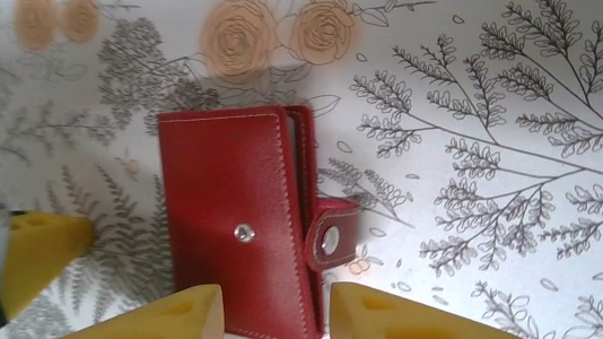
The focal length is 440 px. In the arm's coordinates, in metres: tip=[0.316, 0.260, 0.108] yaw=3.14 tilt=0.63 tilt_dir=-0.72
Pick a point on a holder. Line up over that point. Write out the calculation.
Holder: pixel (239, 231)
Where the gripper would land: (387, 214)
Offset right in the picture ~ -0.056 m
Offset up in the picture ~ -0.007 m
Picture right, in the arm's axes = (cos(yaw), sin(yaw)) = (cos(3.14), sin(3.14)) = (-1.000, 0.002)
Picture up, in the arm's axes = (-sin(yaw), cos(yaw)) = (-0.002, -1.000)
Move = offset right * picture right + offset up * picture up = -0.056 * (-1.000, 0.002) + (-0.007) * (-0.002, -1.000) = (0.056, 0.007) m
New position = tip + move = (0.316, 0.260) + (0.056, 0.007) = (0.372, 0.267) m
Distance to move = sqrt(0.056**2 + 0.007**2) = 0.056 m
Lined up before moving (within 0.02 m)? 0.056 >= 0.02, so no
